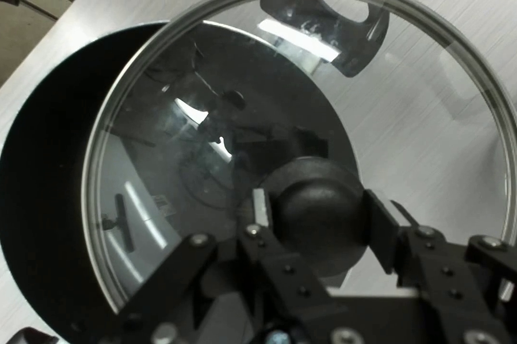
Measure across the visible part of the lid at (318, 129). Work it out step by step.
Physical size: about 24.7 cm
Endpoints: (84, 167), (508, 99)
Apparent size = sqrt((508 - 84)^2 + (167 - 99)^2) = 429 px
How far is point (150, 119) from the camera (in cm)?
20.7
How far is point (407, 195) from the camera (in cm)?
35.3
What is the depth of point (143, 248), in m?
0.22
